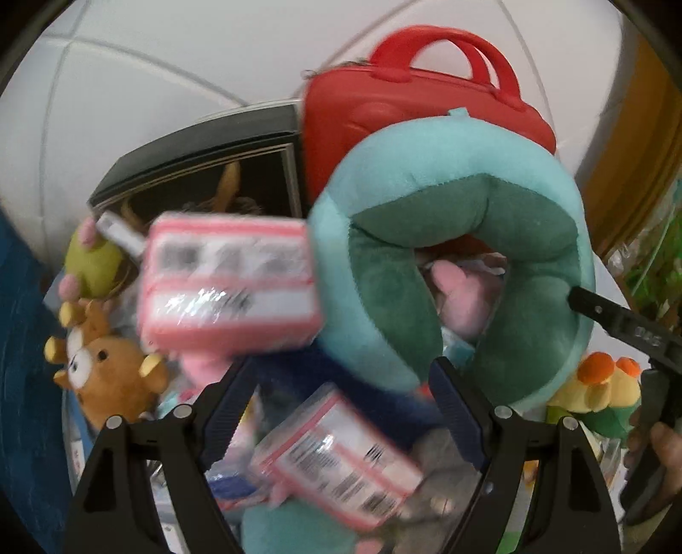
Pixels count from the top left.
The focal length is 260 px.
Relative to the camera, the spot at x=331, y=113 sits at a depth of 19.5 centimeters.
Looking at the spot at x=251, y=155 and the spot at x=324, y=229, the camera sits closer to the spot at x=324, y=229.
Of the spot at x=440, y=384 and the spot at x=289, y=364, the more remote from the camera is the spot at x=289, y=364.
